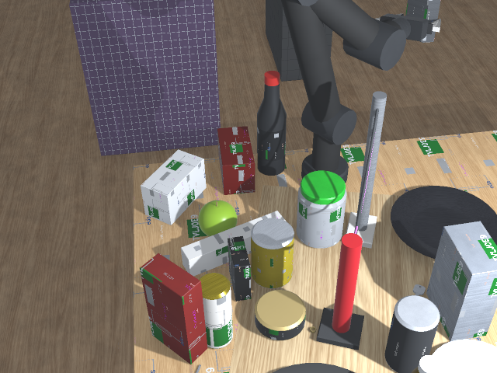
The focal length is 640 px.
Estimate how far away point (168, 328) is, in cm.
100.8
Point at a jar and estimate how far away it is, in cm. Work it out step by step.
Position in the image: (321, 209)
Edge pixels: (316, 247), (324, 171)
Apparent size = √((324 - 316)² + (247 - 171)²) = 76 px
Actual size ≈ 14.3 cm
Distance = focal length × actual size / apparent size = 640 × 14.3 / 76 = 120.4 cm
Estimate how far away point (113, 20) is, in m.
2.267
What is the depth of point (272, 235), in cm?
108.5
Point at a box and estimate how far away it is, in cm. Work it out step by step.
Position in the image: (464, 280)
Edge pixels: (461, 224), (461, 339)
Apparent size = 339 - 224 = 115 px
Actual size ≈ 19.1 cm
Distance = focal length × actual size / apparent size = 640 × 19.1 / 115 = 106.3 cm
